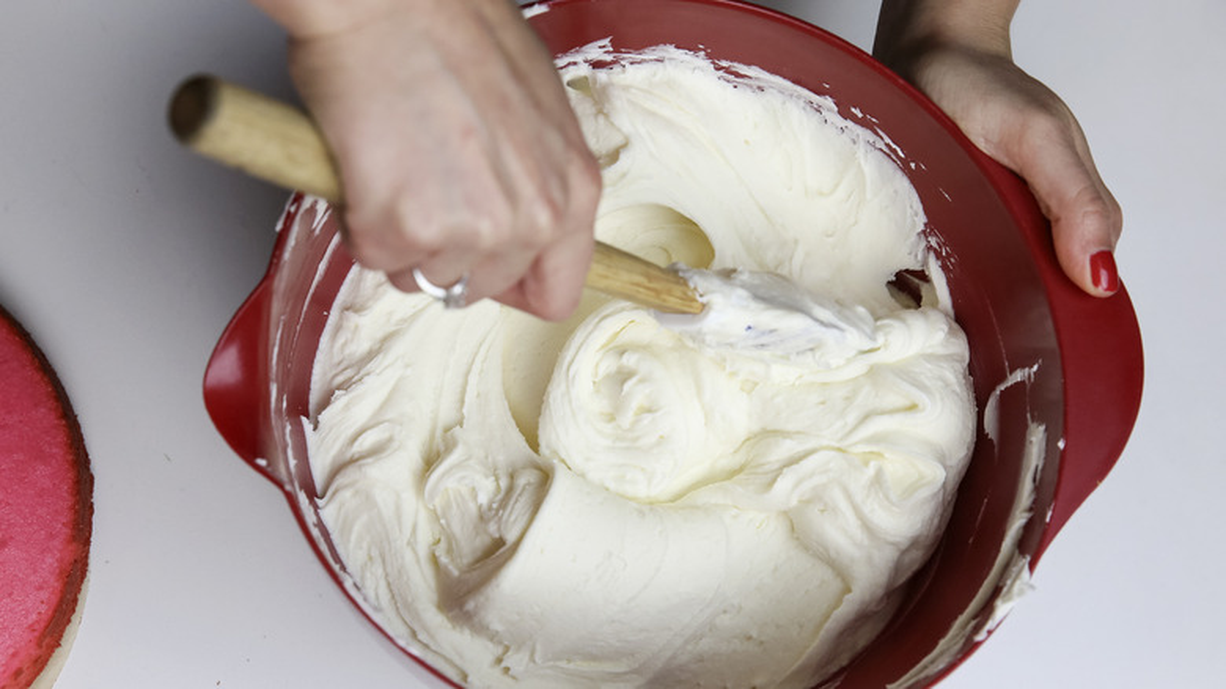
### Please report the distance between the lens and the bowl handle at x=1083, y=364. In cm, please. Just the number.
53.5

### Width across the bowl handle at x=1083, y=364, please. In cm, please. Just the number.
3.4

### Compute the depth of the spatula at x=312, y=170 in camera coordinates. In cm, please. Just the number.
38.2

